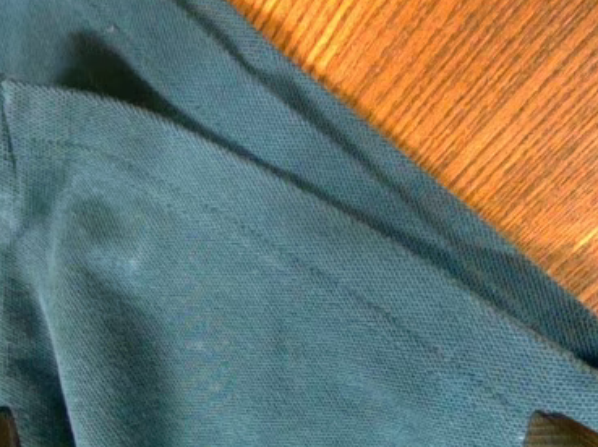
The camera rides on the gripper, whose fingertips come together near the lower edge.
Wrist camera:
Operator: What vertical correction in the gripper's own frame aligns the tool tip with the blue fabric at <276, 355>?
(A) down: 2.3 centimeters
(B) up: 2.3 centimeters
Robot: A
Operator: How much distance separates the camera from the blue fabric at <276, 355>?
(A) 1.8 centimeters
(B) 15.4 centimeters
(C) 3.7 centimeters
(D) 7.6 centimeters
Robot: B
